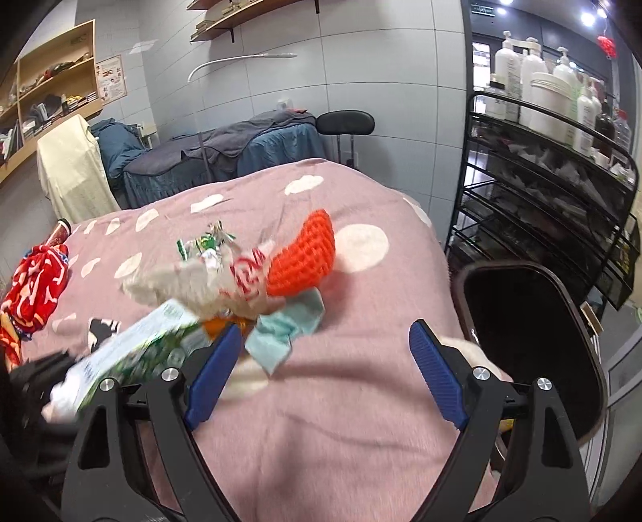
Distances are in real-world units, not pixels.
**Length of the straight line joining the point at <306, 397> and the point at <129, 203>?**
I get 229.4 centimeters.

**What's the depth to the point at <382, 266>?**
Around 23.6 centimeters.

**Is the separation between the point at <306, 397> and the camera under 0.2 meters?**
yes

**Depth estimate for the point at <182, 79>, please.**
148.0 centimeters.

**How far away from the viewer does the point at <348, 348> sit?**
The camera is 15.6 centimeters from the point at <348, 348>.

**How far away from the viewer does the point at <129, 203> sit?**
The depth is 160.0 centimeters.

